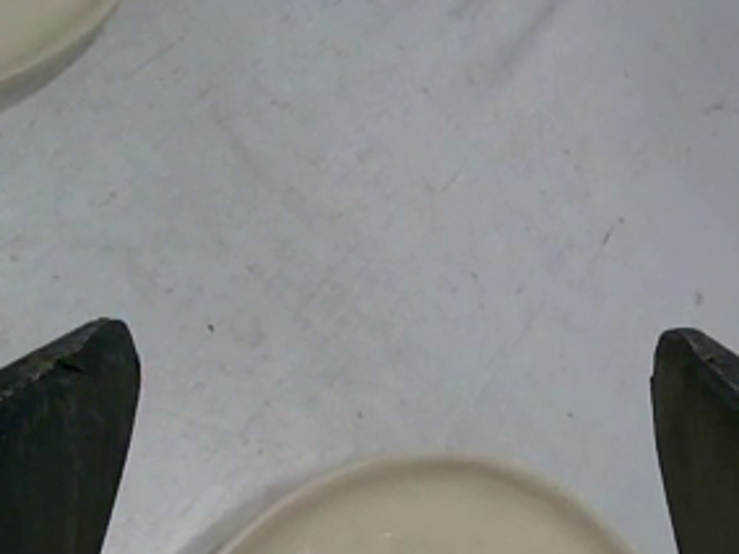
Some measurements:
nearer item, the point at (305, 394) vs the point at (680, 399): the point at (680, 399)
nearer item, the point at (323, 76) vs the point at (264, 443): the point at (264, 443)
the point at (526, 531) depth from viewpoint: 31.8 cm
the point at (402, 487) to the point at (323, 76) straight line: 13.6 cm
